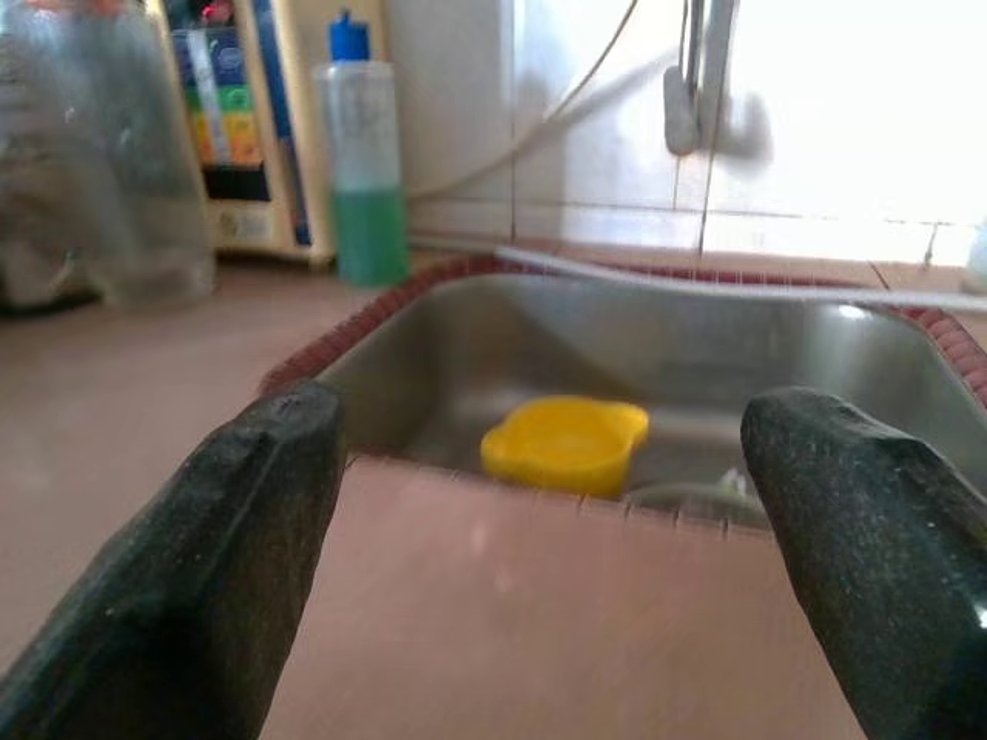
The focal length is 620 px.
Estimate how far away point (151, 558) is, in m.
0.057
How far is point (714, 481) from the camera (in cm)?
52.8
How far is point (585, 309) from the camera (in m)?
0.577
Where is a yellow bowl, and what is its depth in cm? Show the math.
Pixel: (571, 443)
Opposite edges: (495, 428), (630, 454)
Span in the image = √((630 − 495)² + (454 − 428)²) = 137 px
True span ≈ 11.3 cm
Depth = focal length × true span / span in the image = 620 × 11.3 / 137 = 51.1 cm
